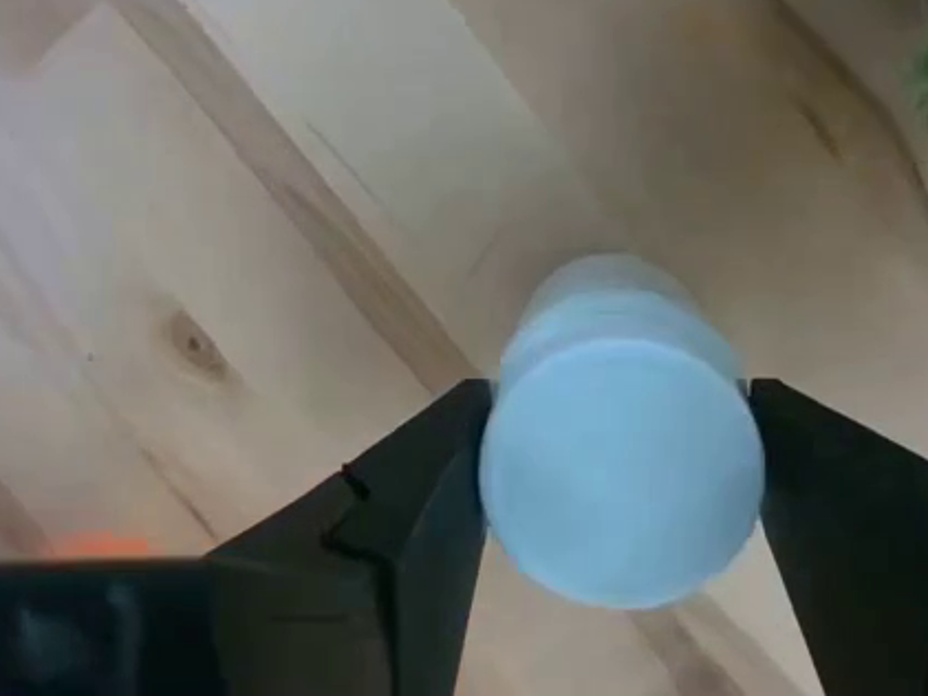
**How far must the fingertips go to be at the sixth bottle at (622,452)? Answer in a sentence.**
The gap between the jaw tips and the sixth bottle at (622,452) is about 16mm.

